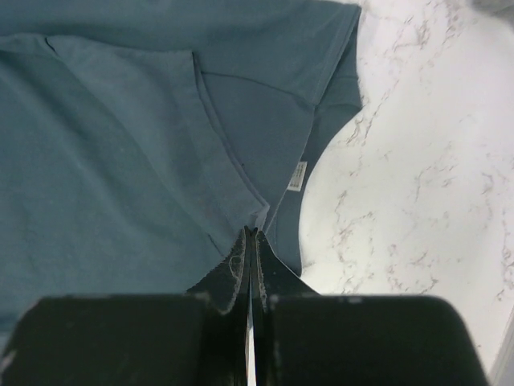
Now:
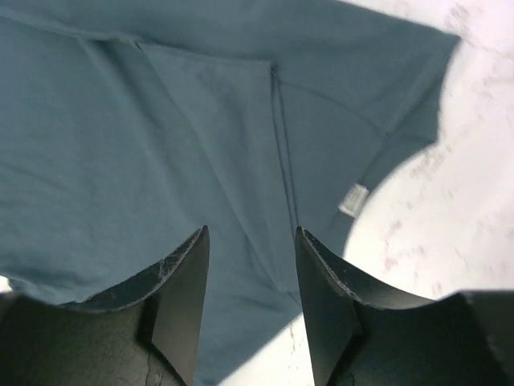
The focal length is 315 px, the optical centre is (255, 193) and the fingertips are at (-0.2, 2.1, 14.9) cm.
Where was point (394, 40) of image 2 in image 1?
[302, 17]
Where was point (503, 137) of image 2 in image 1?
[420, 96]
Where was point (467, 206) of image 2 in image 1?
[402, 165]
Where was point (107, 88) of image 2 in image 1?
[23, 106]
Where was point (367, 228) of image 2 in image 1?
[317, 203]
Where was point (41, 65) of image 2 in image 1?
out of view
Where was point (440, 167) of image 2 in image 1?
[371, 132]
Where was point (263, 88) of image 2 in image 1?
[188, 75]
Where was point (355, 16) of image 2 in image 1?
[260, 0]
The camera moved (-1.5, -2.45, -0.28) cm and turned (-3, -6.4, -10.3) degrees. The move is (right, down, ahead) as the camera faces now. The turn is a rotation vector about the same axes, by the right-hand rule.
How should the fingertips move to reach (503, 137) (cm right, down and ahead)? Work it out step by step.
Match in image 1: (420, 96)
Lens distortion: small
Without the rotation = (420, 96) rotated by (3, 6.4, 10.3) degrees = (489, 107)
Shift in y = 107 - 137 = -30 px
Pixels from centre = 107 - 193 = -86 px
Depth = (focal length * move down - pixels from centre * move ahead) / shift = (315 * (-2.45) - (-86) * (-0.28)) / (-30) = (-771.75 - 24.08) / (-30) = -795.83 / (-30) = 26.5 cm
Right of the camera ~ 21.2 cm
Down from the camera ~ -4.8 cm
From the fingertips = (right, down, depth) - fingertips = (21.2, -4.8, 26.5) - (-0.2, 2.1, 14.9) = (21.4, -6.9, 11.6) cm
If I closed now, would that point be between the fingertips? no
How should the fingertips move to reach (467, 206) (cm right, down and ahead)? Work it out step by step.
Match in image 1: (402, 165)
Lens distortion: small
Without the rotation = (402, 165) rotated by (3, 6.4, 10.3) degrees = (452, 178)
Shift in y = 178 - 206 = -28 px
Pixels from centre = 178 - 193 = -15 px
Depth = (focal length * move down - pixels from centre * move ahead) / shift = (315 * (-2.45) - (-15) * (-0.28)) / (-28) = (-771.75 - 4.2) / (-28) = -775.95 / (-28) = 27.7 cm
Right of the camera ~ 18.8 cm
Down from the camera ~ 1.1 cm
From the fingertips = (right, down, depth) - fingertips = (18.8, 1.1, 27.7) - (-0.2, 2.1, 14.9) = (19.0, -1.0, 12.8) cm
If I closed now, would that point be between the fingertips? no
